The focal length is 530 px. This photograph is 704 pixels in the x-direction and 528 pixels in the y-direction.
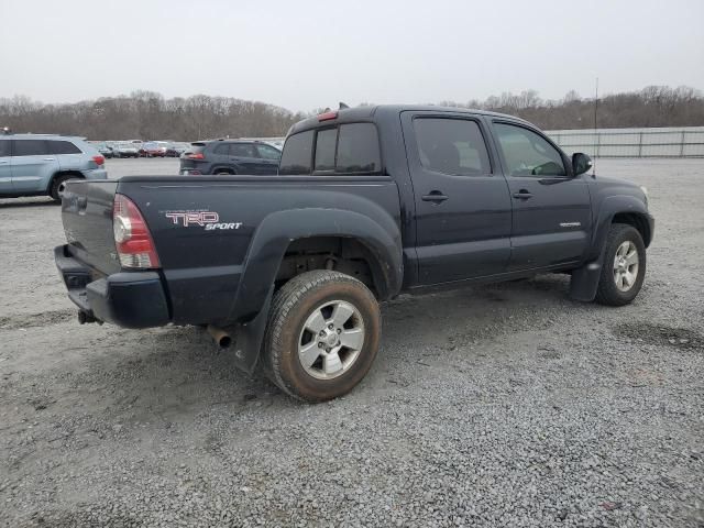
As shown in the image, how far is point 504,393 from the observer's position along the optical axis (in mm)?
3326

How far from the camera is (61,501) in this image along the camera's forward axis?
2.37 metres

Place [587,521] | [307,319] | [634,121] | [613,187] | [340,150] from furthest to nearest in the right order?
[634,121], [613,187], [340,150], [307,319], [587,521]

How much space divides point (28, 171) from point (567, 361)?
13209 millimetres

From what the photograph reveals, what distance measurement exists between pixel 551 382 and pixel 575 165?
218 centimetres

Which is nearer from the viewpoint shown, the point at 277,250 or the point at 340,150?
the point at 277,250

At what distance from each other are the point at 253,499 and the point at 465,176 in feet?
8.69

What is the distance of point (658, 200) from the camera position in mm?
13539

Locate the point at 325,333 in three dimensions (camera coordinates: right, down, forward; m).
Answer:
(-0.16, 0.42, 3.21)

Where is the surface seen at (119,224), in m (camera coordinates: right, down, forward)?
(-1.17, -0.20, 2.66)

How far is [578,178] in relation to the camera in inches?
188

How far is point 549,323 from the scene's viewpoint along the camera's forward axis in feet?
15.3

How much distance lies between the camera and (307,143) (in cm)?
446

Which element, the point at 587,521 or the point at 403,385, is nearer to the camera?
the point at 587,521

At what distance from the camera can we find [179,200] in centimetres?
269

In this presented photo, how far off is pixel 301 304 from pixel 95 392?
1.56 m

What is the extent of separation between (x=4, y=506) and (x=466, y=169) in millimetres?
3416

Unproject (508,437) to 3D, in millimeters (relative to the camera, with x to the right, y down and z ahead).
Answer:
(833, 921, 2811)

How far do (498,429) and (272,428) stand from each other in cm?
125

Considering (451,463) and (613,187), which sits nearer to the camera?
(451,463)

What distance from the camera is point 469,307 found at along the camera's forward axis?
5.15m

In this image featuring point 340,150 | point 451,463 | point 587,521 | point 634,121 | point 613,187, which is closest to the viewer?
point 587,521

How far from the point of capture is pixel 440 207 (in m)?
3.71
